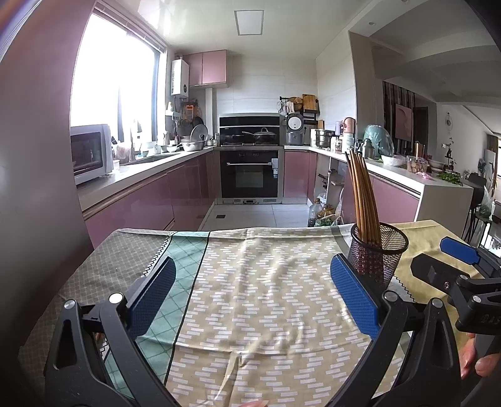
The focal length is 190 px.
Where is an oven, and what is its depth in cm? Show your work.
Position in the image: (251, 171)
Endpoints: (220, 175), (283, 174)
Size in the image = sqrt((283 - 220)^2 + (175 - 174)^2) = 63 px
True size: about 82.8 cm
Distance = focal length * true size / size in the image = 190 * 82.8 / 63 = 249.7 cm
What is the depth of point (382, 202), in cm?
90.2
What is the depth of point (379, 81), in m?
2.46
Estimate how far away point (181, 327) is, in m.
0.19
